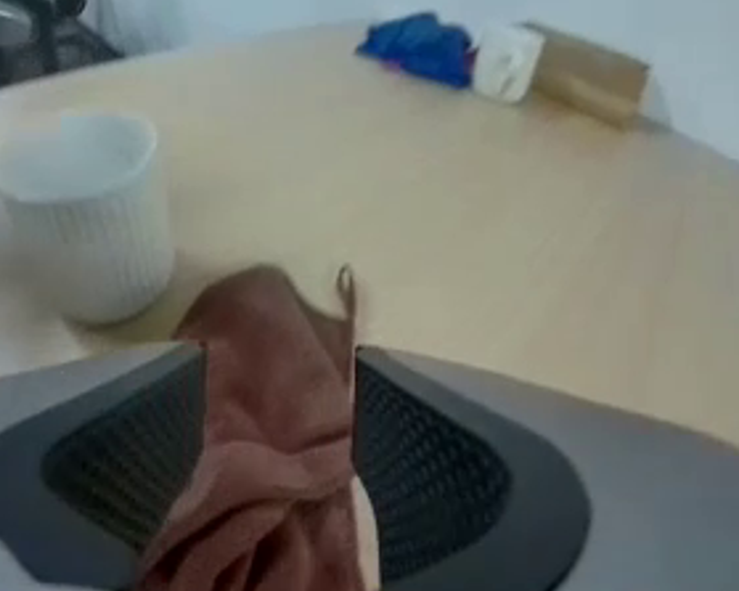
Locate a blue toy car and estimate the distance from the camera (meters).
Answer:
Not in view.
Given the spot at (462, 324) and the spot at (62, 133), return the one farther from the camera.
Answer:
The spot at (462, 324).
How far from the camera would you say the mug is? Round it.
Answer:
0.16 m.
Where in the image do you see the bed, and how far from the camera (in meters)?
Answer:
Bed not found.
